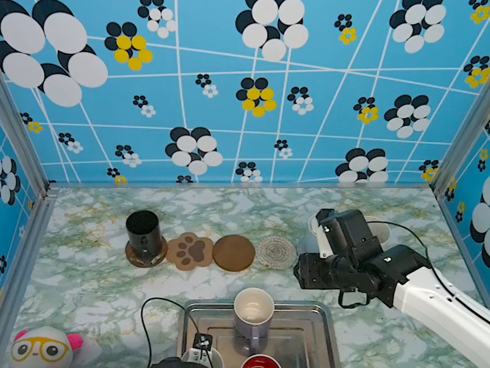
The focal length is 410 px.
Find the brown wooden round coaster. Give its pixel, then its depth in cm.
(233, 252), 107.9 cm
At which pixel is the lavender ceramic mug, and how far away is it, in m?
(254, 307), 0.927 m
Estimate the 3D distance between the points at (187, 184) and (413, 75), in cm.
66.6
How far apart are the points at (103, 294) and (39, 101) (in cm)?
51.6
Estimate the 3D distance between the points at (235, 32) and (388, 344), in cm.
77.2
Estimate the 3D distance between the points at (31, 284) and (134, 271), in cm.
25.0
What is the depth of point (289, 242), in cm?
109.6
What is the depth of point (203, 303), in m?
0.981
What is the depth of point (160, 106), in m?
1.073
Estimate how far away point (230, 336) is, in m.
0.966
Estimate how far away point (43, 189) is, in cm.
125.0
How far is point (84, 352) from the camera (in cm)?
91.1
